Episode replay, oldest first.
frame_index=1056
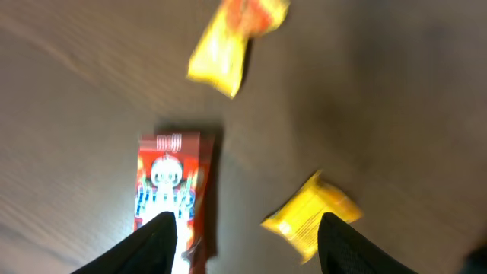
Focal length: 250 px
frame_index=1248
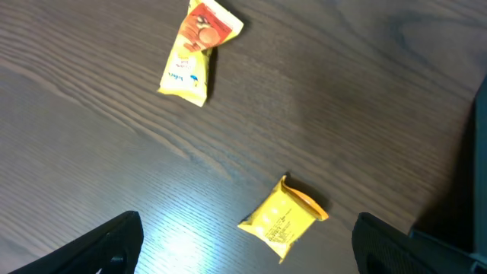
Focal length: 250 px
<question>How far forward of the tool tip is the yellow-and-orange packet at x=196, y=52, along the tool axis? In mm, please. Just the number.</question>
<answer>219</answer>
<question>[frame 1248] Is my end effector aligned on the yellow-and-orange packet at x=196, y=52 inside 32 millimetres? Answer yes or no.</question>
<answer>No</answer>
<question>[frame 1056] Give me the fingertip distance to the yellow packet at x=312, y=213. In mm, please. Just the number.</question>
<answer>179</answer>
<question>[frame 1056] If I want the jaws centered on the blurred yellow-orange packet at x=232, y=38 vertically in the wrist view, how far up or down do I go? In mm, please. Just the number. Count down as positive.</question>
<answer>-51</answer>
